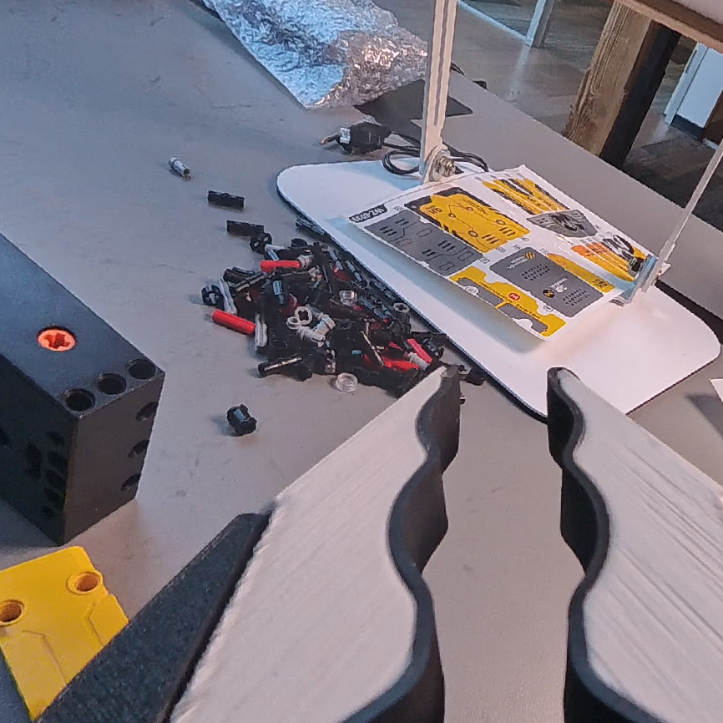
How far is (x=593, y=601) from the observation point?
74 millimetres

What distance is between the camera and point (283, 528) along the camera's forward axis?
94mm

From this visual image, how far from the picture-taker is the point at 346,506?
9.7 centimetres

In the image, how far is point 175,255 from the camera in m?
0.317

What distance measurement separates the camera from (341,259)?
13.13 inches

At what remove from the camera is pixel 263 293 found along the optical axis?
11.38 inches

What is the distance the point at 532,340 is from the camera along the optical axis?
31.8cm

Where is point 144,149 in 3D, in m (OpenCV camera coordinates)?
(-0.101, -0.101, 0.385)

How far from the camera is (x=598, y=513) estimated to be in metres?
0.090

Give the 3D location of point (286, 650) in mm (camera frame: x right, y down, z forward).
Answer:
(-8, 32, 74)

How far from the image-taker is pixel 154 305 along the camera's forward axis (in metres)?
0.286

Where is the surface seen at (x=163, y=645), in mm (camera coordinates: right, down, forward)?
(-21, 32, 78)
